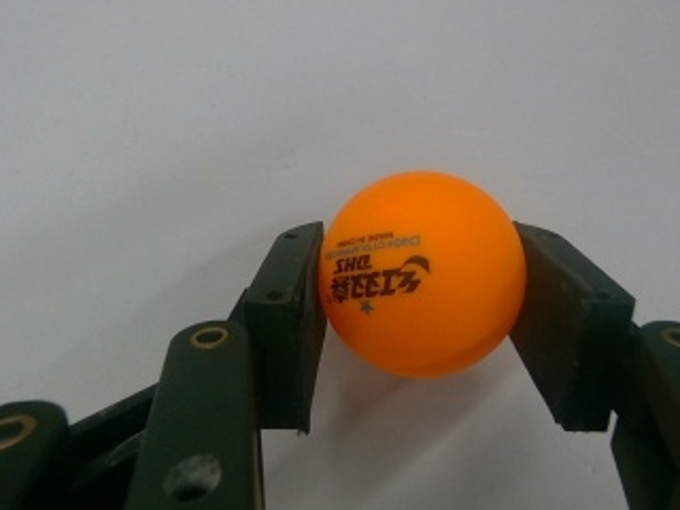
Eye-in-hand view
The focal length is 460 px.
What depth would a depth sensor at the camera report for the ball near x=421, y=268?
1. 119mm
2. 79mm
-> 2. 79mm
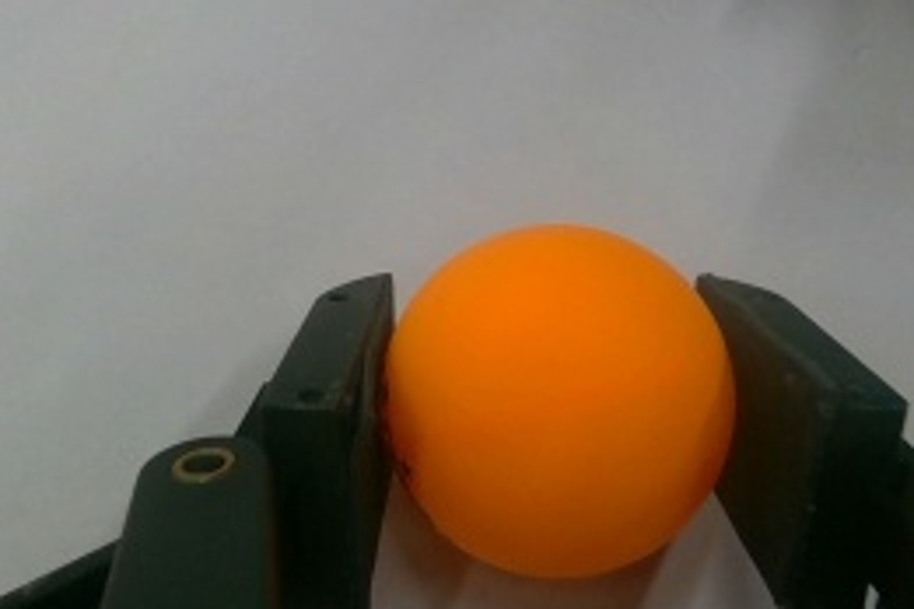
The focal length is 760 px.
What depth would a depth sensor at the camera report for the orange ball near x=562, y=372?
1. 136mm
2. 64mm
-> 2. 64mm
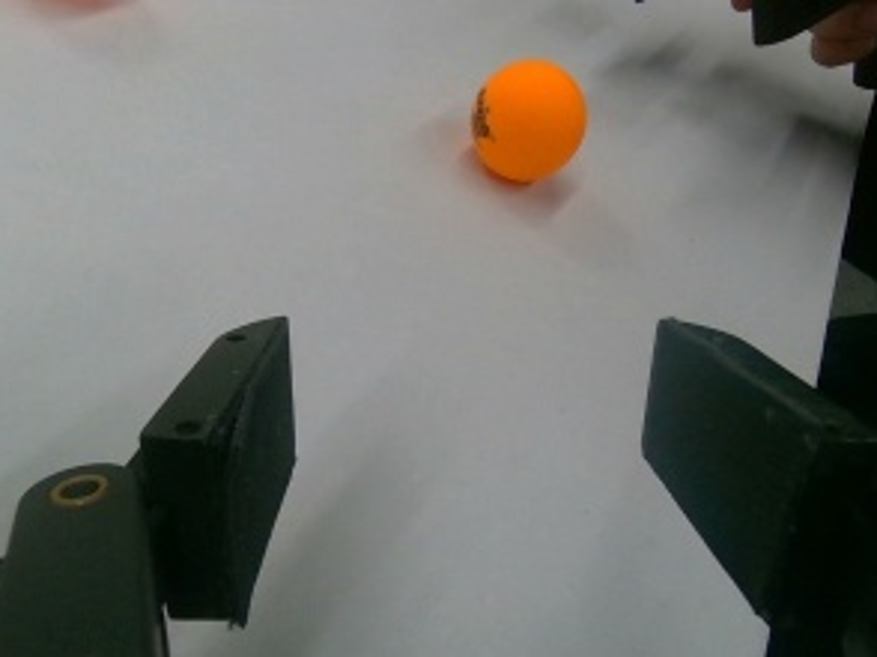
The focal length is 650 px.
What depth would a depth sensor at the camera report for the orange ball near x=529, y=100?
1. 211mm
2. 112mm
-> 1. 211mm
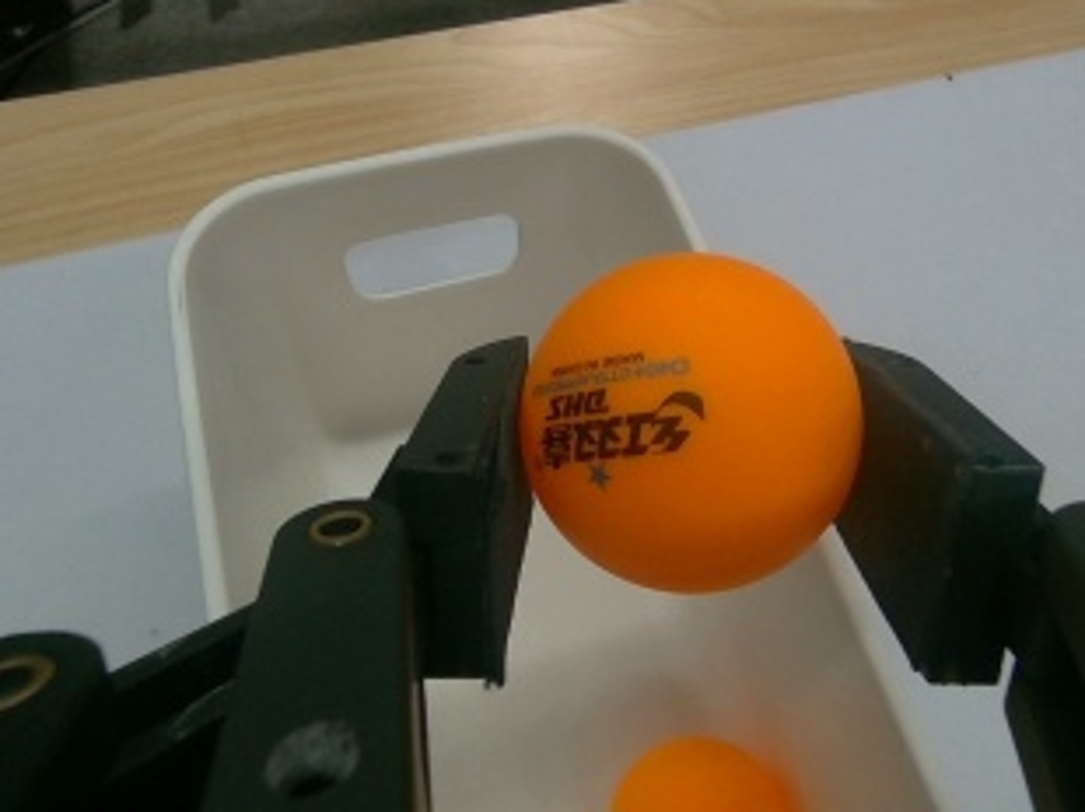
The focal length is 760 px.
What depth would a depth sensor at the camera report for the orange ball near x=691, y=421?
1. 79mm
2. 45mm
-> 1. 79mm
